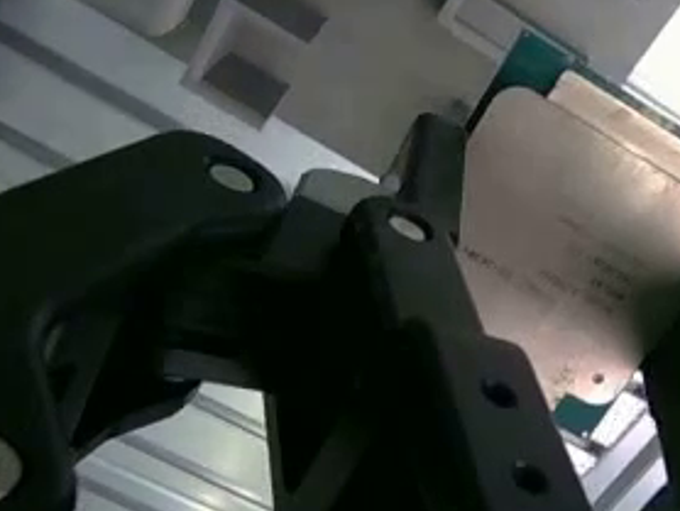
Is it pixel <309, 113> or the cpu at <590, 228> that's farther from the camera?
pixel <309, 113>

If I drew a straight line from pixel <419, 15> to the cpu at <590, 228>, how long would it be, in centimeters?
24.0

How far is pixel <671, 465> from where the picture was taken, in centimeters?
13.1

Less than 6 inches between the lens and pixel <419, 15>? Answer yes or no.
No

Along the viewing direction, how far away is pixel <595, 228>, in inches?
5.6

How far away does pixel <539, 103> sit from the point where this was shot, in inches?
5.4

